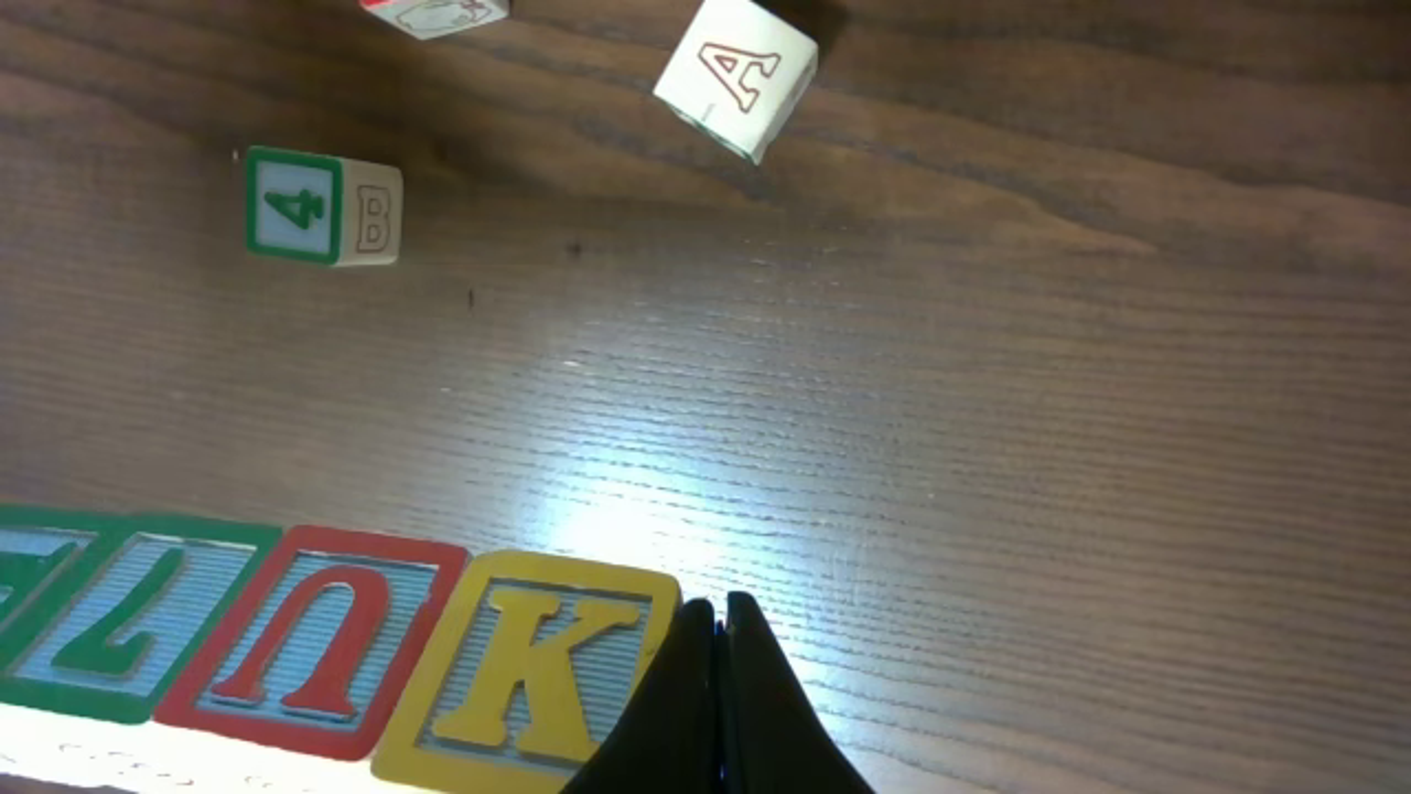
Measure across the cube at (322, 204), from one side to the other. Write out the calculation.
True size: about 2.9 cm
Edges: (314, 264), (329, 157)
Size in the image = sqrt((329 - 314)^2 + (264 - 157)^2) = 108 px
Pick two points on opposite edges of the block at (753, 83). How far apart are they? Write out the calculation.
True size: about 3.0 cm
Edges: (685, 40), (791, 107)
Size in the image = sqrt((791 - 685)^2 + (107 - 40)^2) = 125 px
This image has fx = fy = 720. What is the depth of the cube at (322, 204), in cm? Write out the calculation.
Distance = focal length * true size / size in the image = 720 * 2.9 / 108 = 19.3 cm
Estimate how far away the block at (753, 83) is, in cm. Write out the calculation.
Distance = focal length * true size / size in the image = 720 * 3.0 / 125 = 17.3 cm
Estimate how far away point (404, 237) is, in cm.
22.4
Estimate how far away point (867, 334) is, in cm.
20.9
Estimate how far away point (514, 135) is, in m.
0.212
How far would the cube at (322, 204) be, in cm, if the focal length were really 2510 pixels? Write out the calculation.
Distance = focal length * true size / size in the image = 2510 * 2.9 / 108 = 67.4 cm
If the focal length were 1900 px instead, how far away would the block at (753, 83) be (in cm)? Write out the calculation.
Distance = focal length * true size / size in the image = 1900 * 3.0 / 125 = 45.6 cm
